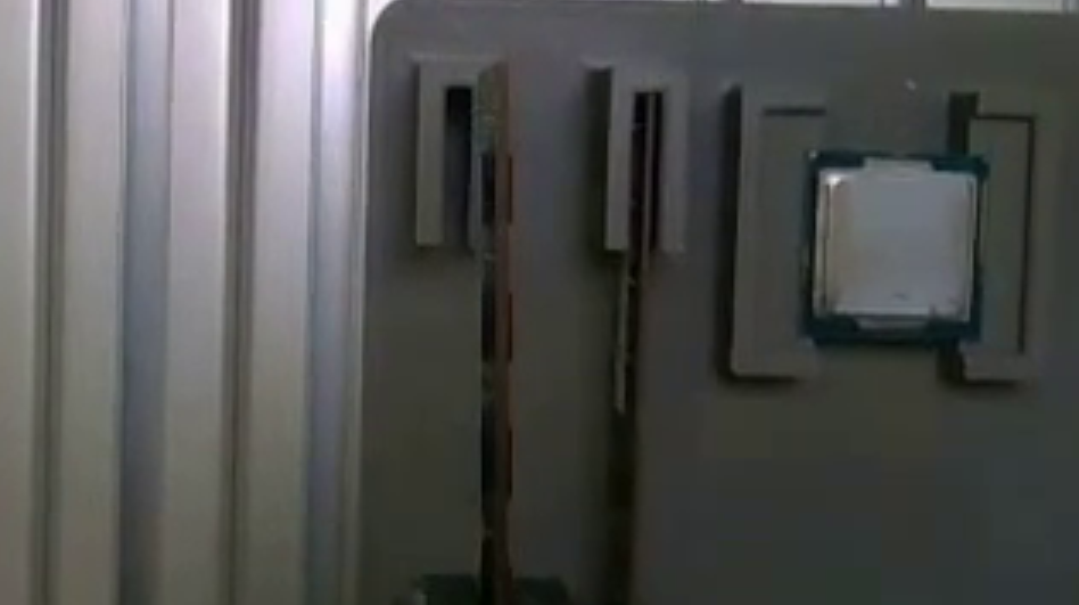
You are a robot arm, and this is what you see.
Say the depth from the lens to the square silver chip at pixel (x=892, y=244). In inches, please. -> 10.5 in
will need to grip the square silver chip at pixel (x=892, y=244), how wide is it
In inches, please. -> 1.4 in
